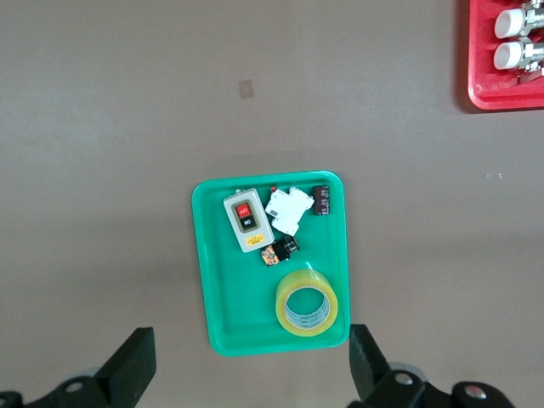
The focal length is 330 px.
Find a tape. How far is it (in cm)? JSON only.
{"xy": [307, 325], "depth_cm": 59.4}
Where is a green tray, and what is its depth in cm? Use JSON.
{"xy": [239, 284], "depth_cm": 62.0}
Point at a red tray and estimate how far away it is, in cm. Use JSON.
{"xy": [494, 88], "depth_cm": 57.4}
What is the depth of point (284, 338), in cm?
62.5
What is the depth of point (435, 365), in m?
0.66
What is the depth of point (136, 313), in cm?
62.7
